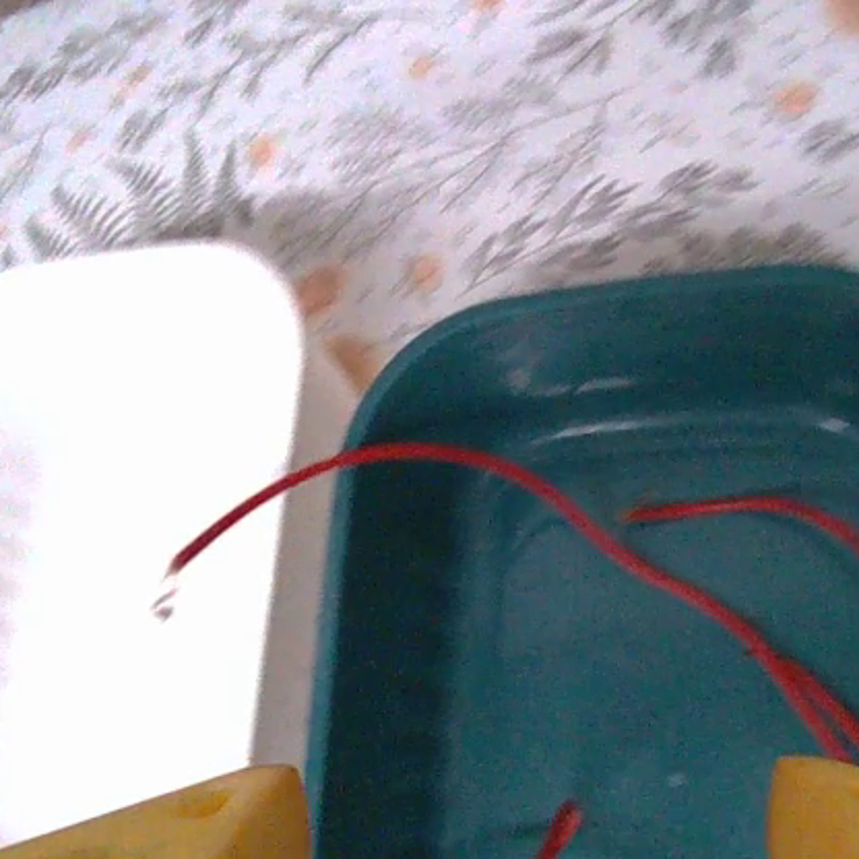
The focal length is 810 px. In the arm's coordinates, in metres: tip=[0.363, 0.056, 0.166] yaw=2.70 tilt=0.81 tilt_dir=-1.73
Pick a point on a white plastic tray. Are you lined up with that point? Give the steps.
White plastic tray: pixel (89, 407)
Going straight down, the gripper lands at: (683, 782)
Error right in the image ≈ -0.224 m
Error up in the image ≈ 0.145 m
Image right, in the arm's axes = (cos(yaw), sin(yaw)) = (cos(2.70), sin(2.70)) = (-0.904, 0.427)
Image up, in the arm's axes = (-sin(yaw), cos(yaw)) = (-0.427, -0.904)
Move = error right · image right + error up · image up = -0.224 · (-0.904, 0.427) + 0.145 · (-0.427, -0.904) = (0.141, -0.227) m
Goal = tip + move = (0.363, 0.056) + (0.141, -0.227) = (0.504, -0.171) m
Distance to move = √(0.141² + (-0.227)²) = 0.267 m
Lined up (within 0.02 m)? 0.267 ≥ 0.02, so no
